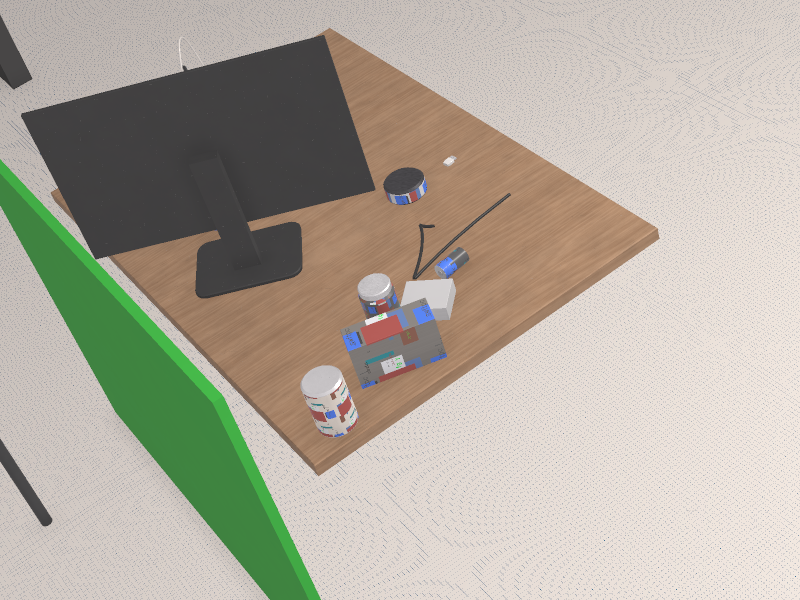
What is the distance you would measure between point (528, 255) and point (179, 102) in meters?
0.703

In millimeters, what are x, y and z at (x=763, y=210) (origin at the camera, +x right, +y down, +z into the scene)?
(910, -224, 3627)

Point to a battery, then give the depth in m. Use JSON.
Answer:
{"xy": [451, 263], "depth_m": 2.704}

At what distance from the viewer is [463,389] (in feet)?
11.261

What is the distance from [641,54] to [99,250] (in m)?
2.005

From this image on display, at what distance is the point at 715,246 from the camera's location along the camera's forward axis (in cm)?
357.5

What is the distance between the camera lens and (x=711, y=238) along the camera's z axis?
3.600 metres

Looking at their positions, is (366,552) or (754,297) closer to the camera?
(366,552)

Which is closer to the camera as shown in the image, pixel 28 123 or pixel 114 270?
pixel 28 123

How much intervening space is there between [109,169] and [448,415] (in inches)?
41.78

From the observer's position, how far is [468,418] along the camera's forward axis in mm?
3360

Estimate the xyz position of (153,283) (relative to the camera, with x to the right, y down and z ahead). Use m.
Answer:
(-0.499, -0.033, 2.933)

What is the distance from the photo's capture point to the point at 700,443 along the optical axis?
313.6cm

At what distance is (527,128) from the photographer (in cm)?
412.4

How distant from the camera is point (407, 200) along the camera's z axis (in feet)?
9.525

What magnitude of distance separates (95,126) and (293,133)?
0.364 metres

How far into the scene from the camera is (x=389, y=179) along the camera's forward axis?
2932 millimetres

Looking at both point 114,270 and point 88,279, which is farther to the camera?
point 114,270

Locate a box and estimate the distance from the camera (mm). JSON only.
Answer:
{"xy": [394, 343], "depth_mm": 2513}
